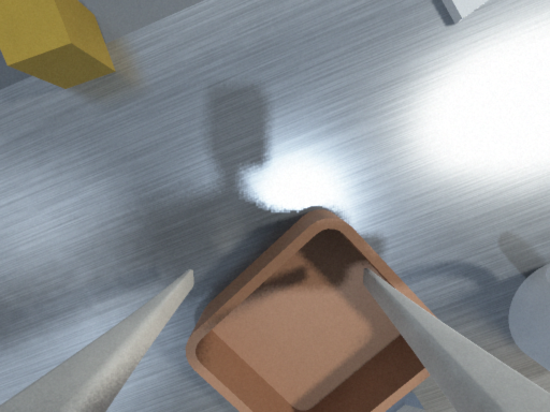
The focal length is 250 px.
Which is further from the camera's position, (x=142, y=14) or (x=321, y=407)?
(x=321, y=407)

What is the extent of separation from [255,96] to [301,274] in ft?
0.410

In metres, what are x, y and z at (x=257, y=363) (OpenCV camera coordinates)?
(-0.013, 0.116, 0.185)

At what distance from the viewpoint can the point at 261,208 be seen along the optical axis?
17.3 centimetres

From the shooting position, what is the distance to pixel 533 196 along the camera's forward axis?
0.172 metres

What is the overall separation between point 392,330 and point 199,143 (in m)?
0.191

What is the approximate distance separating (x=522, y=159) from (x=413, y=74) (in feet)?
0.310

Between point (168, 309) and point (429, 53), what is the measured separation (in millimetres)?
212

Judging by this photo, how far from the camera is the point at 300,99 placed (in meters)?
0.164

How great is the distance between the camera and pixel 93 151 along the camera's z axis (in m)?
0.169

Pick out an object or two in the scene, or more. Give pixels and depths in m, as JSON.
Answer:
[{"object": "tray", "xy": [306, 328], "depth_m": 0.181}, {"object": "cube", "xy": [53, 41], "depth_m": 0.127}]

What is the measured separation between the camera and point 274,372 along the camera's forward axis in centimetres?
18.6

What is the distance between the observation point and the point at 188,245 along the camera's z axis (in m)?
0.177

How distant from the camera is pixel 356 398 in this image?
0.555ft

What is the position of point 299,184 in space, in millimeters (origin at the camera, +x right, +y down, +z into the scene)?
(17, -15, 171)

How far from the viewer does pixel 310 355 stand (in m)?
0.184
